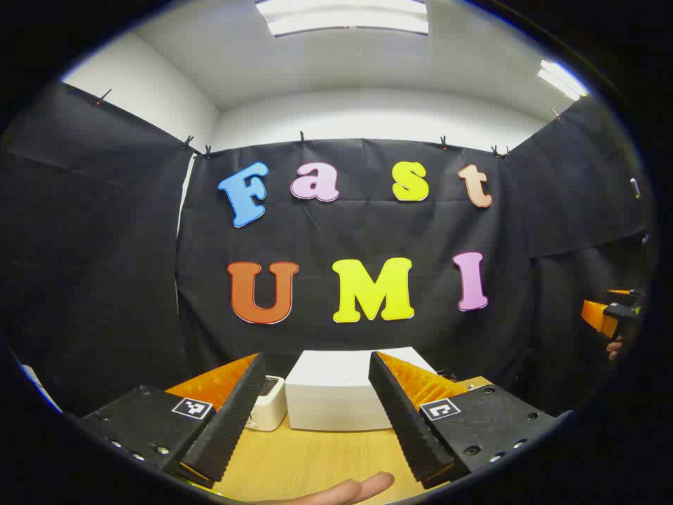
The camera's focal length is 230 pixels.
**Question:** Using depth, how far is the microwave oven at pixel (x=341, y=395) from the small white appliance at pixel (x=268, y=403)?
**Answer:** around 19.3 centimeters

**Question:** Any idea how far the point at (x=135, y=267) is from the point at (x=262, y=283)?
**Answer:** around 54.6 centimeters

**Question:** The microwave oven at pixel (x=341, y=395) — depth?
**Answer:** around 43.0 centimeters

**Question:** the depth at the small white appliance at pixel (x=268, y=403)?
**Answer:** around 43.0 centimeters

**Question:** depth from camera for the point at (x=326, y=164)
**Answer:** around 94.5 centimeters

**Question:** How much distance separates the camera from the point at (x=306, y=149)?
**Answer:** around 96.2 centimeters

